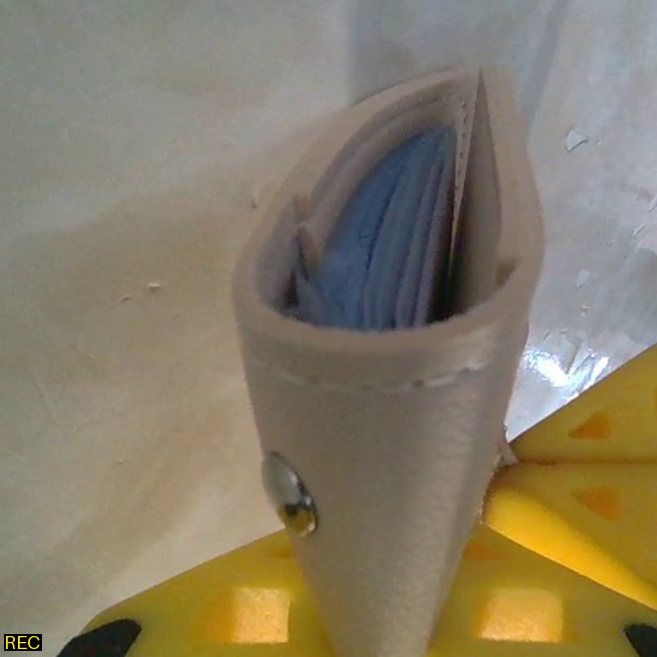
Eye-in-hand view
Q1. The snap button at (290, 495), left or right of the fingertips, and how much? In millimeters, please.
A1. left: 7 mm

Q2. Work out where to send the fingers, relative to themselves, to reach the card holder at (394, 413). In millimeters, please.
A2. right: 1 mm; up: 48 mm; back: 35 mm

